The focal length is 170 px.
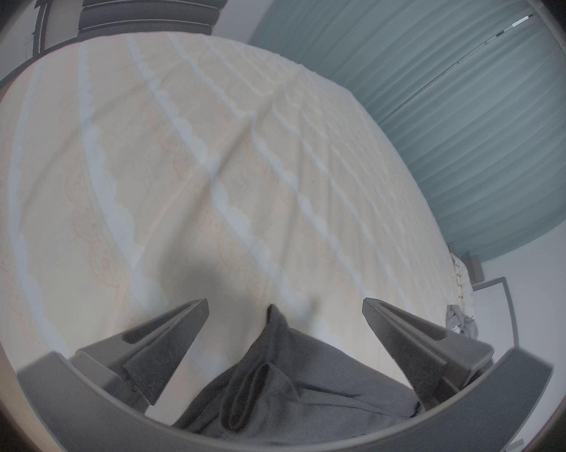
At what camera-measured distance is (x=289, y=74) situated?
333 mm

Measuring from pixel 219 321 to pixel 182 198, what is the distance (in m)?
0.085

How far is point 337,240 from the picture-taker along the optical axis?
0.182 meters

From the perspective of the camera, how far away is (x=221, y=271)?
0.342 ft

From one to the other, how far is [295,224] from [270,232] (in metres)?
0.030

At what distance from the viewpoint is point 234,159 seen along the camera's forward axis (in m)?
0.140

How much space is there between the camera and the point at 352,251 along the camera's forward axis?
0.192 meters

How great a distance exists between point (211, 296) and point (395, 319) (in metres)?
0.103

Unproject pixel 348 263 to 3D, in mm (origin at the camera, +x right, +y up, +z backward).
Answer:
(74, -43, -179)

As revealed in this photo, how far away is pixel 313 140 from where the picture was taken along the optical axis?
237mm

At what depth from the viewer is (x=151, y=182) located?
3.70 inches

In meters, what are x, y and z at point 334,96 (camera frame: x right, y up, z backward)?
(0.186, 0.473, -0.494)

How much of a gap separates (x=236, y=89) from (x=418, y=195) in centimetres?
90.5

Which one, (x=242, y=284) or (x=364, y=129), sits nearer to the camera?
(x=242, y=284)

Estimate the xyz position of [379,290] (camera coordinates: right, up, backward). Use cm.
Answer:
(13.1, -8.8, -19.9)

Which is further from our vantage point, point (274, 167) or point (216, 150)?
point (274, 167)

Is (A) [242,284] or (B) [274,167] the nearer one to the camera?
(A) [242,284]

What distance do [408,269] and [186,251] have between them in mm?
373

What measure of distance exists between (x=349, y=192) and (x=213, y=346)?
24.4 cm

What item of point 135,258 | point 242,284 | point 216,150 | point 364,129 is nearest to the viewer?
point 135,258

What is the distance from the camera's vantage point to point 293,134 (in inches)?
8.30

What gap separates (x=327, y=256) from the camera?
0.165 meters

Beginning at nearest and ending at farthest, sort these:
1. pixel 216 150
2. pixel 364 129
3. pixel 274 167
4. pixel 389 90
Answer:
1. pixel 216 150
2. pixel 274 167
3. pixel 364 129
4. pixel 389 90
